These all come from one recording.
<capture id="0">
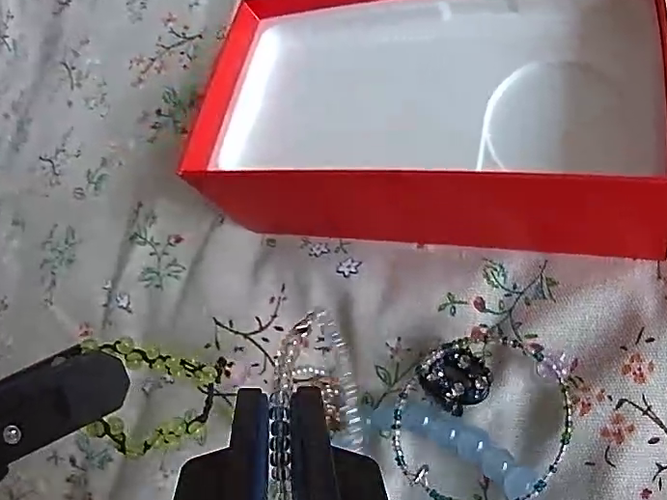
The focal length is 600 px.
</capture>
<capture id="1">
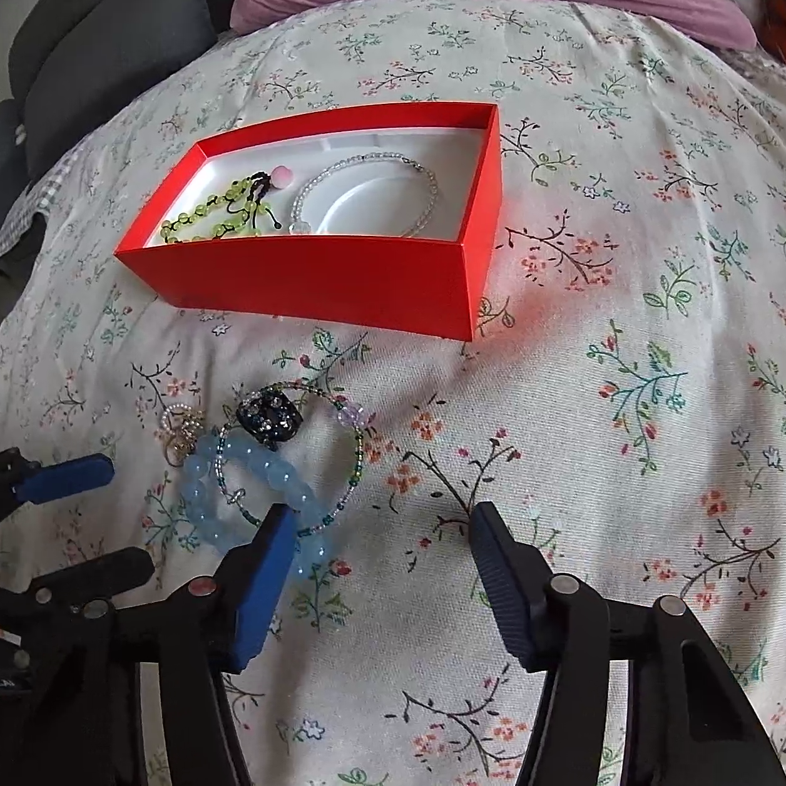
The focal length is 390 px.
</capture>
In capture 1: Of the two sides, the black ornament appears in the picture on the left.
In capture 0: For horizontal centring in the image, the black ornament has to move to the left.
